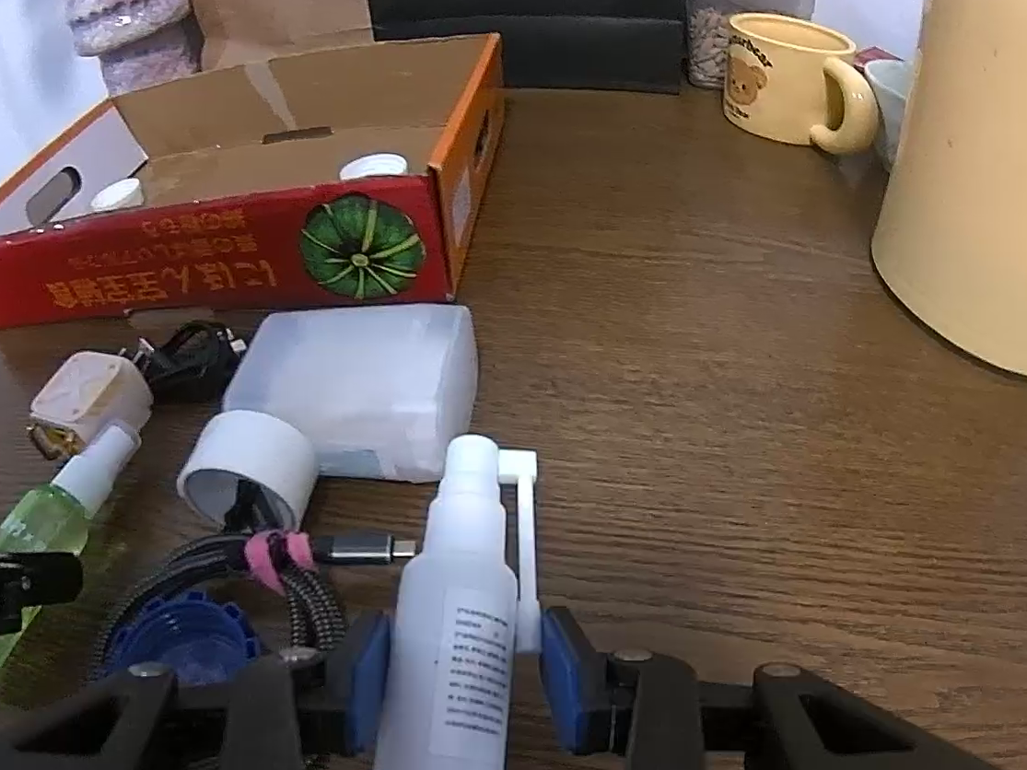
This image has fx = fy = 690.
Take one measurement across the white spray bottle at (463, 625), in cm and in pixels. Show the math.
Real size ≈ 2.4 cm
Opposite edges: (395, 620), (515, 630)
Size in the image = sqrt((515 - 395)^2 + (630 - 620)^2) = 120 px
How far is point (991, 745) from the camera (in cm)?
15.8
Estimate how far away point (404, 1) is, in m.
0.465
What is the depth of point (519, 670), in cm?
20.2
